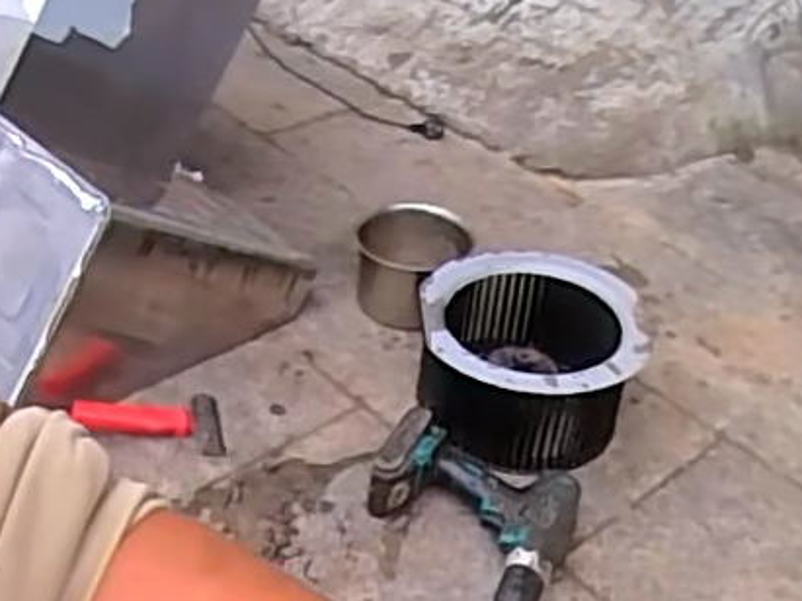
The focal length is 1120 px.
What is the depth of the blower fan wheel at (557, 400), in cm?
127.7
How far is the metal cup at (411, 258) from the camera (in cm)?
146.9
